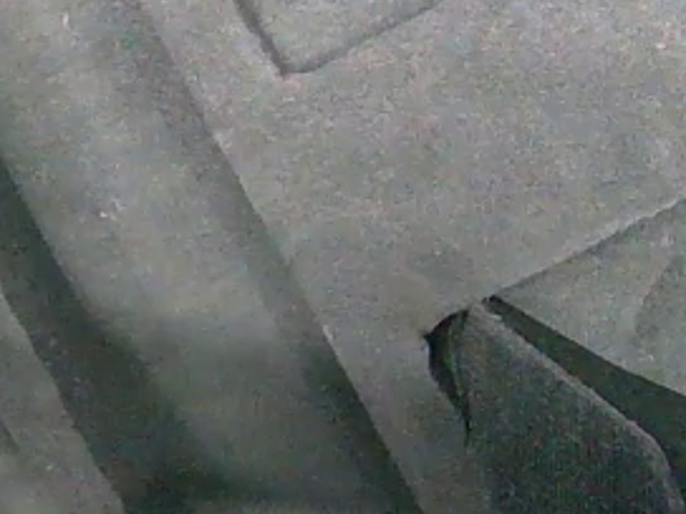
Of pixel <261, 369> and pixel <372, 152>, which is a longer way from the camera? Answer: pixel <261, 369>
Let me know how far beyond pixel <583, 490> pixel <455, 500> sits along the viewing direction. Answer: 0.038 meters
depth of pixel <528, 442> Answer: 0.126 meters
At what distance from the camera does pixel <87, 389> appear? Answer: 0.156 meters
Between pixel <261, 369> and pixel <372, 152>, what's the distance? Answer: 0.043 meters
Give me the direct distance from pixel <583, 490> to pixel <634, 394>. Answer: 0.011 meters
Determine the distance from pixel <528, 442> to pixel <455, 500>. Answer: 0.025 meters
